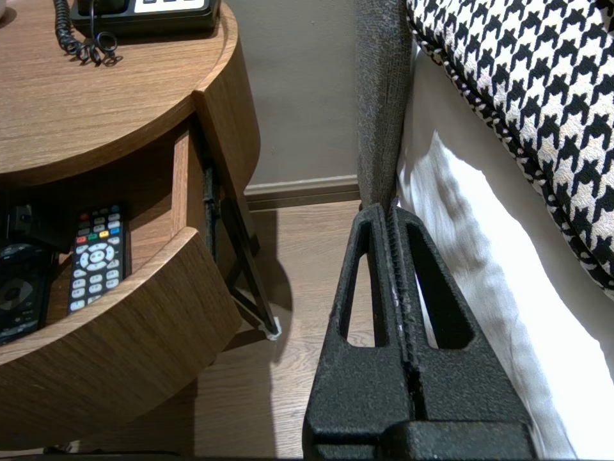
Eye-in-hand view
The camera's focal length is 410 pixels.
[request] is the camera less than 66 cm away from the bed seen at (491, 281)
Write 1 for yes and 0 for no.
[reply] 1
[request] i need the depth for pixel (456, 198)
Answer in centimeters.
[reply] 35.2 cm
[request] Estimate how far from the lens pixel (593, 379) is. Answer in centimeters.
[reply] 23.6 cm
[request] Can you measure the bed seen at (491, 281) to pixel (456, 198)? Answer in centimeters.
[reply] 8.5 cm
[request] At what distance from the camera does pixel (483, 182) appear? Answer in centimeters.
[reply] 32.3 cm
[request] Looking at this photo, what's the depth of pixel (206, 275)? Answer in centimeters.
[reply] 32.2 cm
